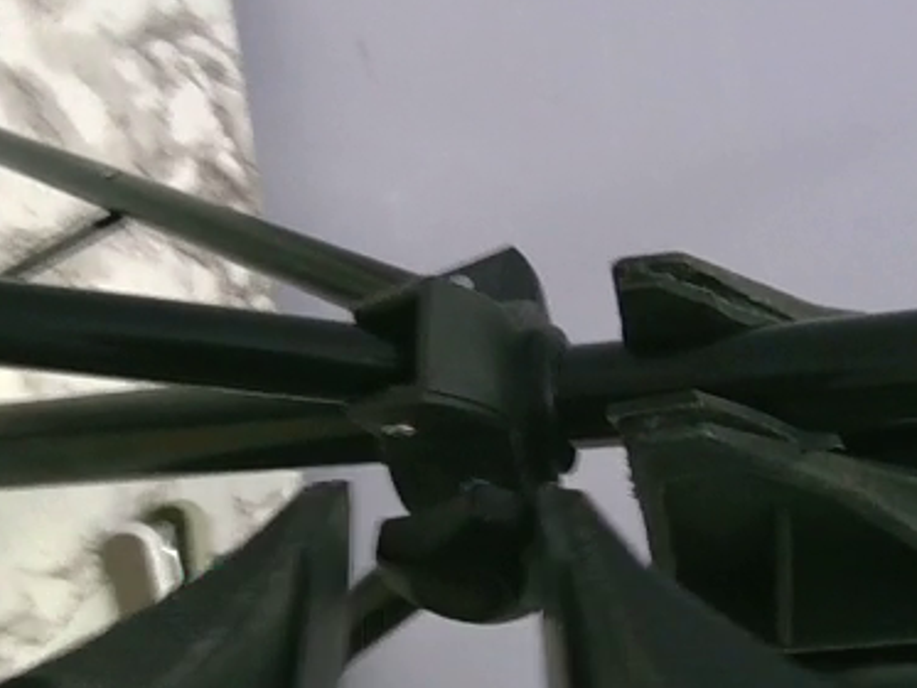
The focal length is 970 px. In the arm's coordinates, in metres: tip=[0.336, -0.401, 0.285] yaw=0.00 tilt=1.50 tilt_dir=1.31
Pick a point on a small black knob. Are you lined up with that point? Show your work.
Small black knob: at (458, 539)
Where the gripper would land if lowered vertically: (443, 507)
Error right in the picture ≈ -0.004 m
Error up in the picture ≈ -0.006 m
Picture right, in the arm's axes = (cos(yaw), sin(yaw)) = (cos(0.00), sin(0.00)) = (1.000, 0.000)
Picture up, in the arm's axes = (-sin(yaw), cos(yaw)) = (0.000, 1.000)
Move = error right * picture right + error up * picture up = -0.004 * (1.000, 0.000) + (-0.006) * (0.000, 1.000) = (-0.004, -0.006) m
Goal = tip + move = (0.336, -0.401) + (-0.004, -0.006) = (0.332, -0.407) m
Length of the move = sqrt((-0.004)^2 + (-0.006)^2) = 0.007 m
Lined up (within 0.02 m)? 0.007 < 0.02, so yes
